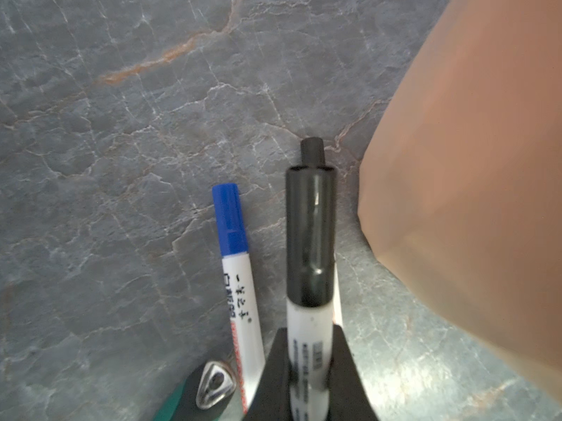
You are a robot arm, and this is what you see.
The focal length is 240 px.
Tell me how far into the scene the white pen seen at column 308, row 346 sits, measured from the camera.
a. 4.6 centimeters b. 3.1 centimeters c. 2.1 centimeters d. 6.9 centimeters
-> d
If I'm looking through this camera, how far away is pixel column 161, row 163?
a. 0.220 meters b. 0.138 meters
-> b
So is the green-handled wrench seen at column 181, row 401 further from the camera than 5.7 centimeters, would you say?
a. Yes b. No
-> a
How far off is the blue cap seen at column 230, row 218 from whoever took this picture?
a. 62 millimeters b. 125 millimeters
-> b
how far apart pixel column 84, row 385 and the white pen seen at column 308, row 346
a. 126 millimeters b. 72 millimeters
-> a
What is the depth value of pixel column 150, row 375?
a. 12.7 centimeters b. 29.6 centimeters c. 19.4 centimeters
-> a
